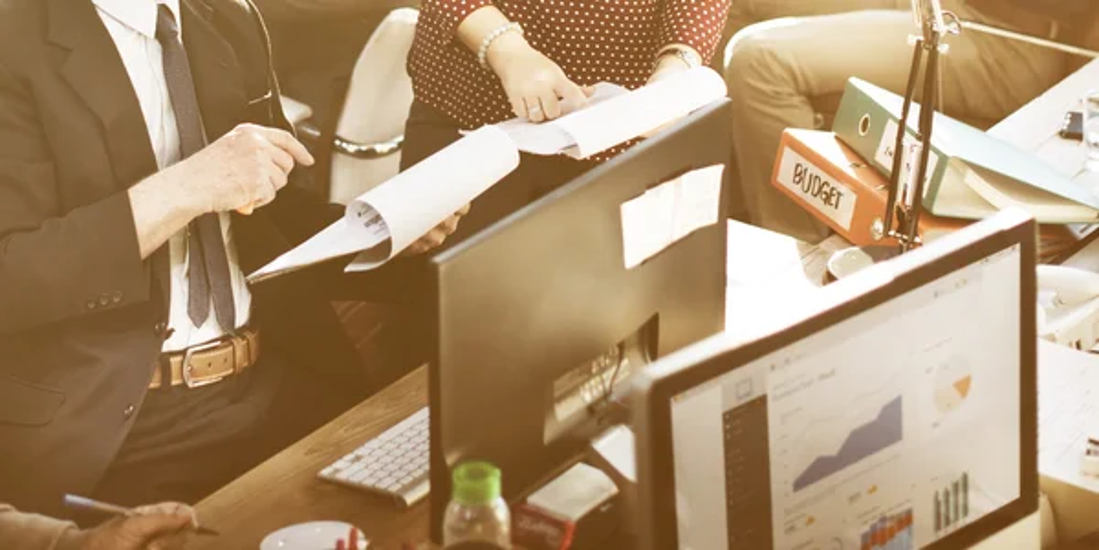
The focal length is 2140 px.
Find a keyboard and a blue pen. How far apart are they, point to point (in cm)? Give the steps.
Keyboard: pixel (389, 462), depth ≈ 210.1 cm
Blue pen: pixel (114, 510), depth ≈ 196.7 cm
Offset in the image plane ≈ 24.5 cm
Depth offset = 210.1 - 196.7 = 13.4 cm
Total distance = sqrt(offset in the image plane^2 + depth offset^2) = sqrt(24.5^2 + 13.4^2) = 27.9 cm
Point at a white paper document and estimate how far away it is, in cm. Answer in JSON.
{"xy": [405, 206], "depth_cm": 210.0}
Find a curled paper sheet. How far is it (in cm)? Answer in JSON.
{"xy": [618, 114], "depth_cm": 228.5}
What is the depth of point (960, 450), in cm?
183.9
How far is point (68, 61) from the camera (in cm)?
224.3
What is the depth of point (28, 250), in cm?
219.0
